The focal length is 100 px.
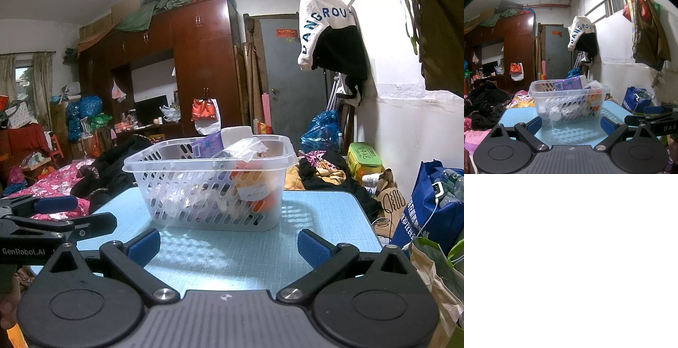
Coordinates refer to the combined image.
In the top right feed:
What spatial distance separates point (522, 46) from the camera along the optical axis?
6.481ft

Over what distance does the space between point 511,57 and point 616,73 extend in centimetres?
230.4

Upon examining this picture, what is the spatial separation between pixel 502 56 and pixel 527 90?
1375 mm

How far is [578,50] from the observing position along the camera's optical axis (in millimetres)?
2384

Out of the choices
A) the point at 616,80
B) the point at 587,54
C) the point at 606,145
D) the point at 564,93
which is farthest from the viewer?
the point at 587,54

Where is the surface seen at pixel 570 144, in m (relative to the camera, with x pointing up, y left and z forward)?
(-0.135, 0.002, 0.248)

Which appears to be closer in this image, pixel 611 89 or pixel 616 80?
pixel 616 80

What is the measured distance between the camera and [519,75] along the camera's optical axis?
7.028 ft

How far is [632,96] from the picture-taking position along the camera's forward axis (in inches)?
27.37

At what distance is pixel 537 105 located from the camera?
0.283 m

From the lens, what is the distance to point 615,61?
1.040 metres

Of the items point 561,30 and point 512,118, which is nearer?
point 512,118

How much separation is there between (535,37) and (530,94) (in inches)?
109.05

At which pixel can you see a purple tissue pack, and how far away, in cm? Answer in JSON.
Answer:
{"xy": [568, 84], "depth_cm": 36.1}

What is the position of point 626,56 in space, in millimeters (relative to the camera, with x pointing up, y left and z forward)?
(393, -582, 852)

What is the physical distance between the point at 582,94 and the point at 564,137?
5.43 inches

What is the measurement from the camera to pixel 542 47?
251.5cm

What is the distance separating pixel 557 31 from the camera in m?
2.348

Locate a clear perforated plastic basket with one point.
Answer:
(570, 101)
